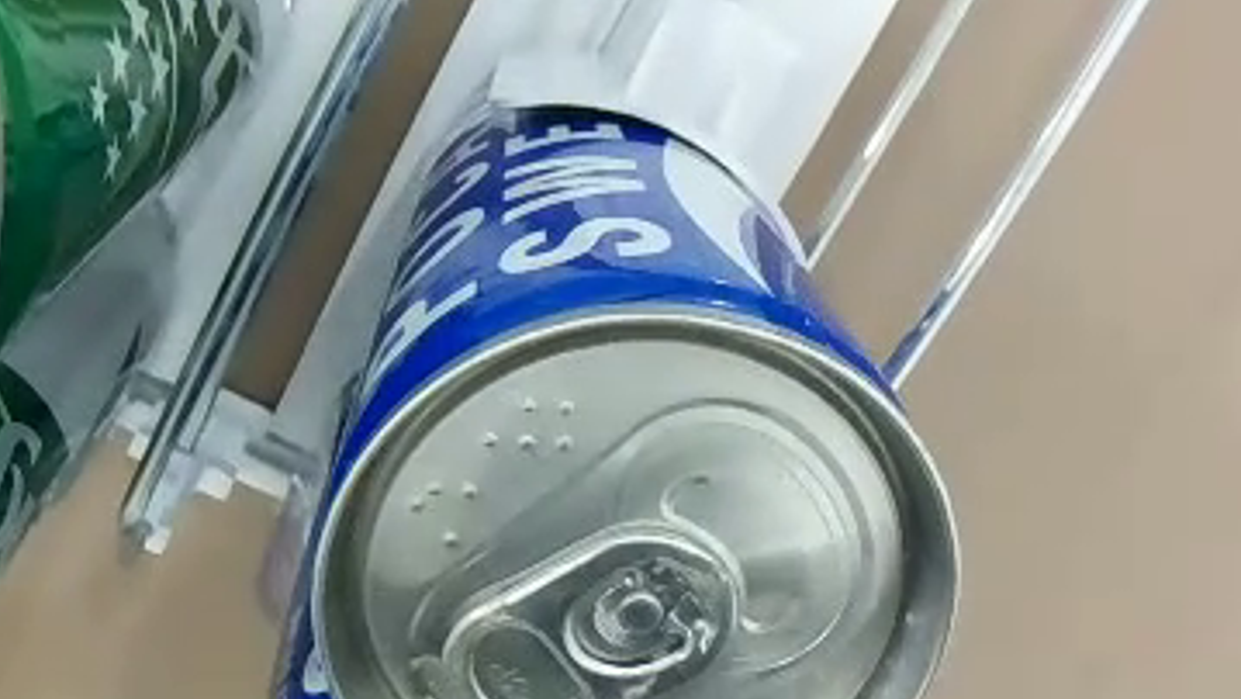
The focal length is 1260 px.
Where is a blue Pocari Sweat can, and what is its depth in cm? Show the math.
Location: (637, 569)
Edge pixels: (353, 412), (952, 603)
Apparent size = √((952 − 353)² + (603 − 412)²) = 629 px
Actual size ≈ 4.6 cm
Depth = focal length × actual size ÷ apparent size = 1260 × 4.6 ÷ 629 = 9.2 cm
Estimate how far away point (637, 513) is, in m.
0.088
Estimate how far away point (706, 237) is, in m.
0.100
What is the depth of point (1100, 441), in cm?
24.8
